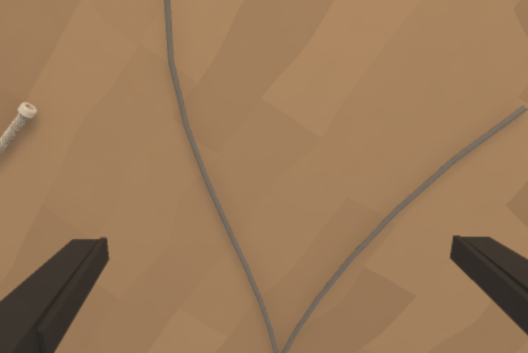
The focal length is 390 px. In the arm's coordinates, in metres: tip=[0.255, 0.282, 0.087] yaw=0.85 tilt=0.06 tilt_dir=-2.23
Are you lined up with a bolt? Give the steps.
Bolt: at (12, 130)
Going straight down, the gripper lands at: (266, 127)
Error right in the image ≈ -0.154 m
Error up in the image ≈ -0.001 m
Image right, in the arm's axes = (cos(yaw), sin(yaw)) = (cos(0.85), sin(0.85)) = (0.660, 0.751)
Image up, in the arm's axes = (-sin(yaw), cos(yaw)) = (-0.751, 0.660)
Move = error right * image right + error up * image up = -0.154 * (0.660, 0.751) + (-0.001) * (-0.751, 0.660) = (-0.101, -0.116) m
New position = tip + move = (0.255, 0.282) + (-0.101, -0.116) = (0.154, 0.166) m
Distance to move = sqrt((-0.101)^2 + (-0.116)^2) = 0.154 m
Lined up (within 0.02 m)? 0.154 >= 0.02, so no
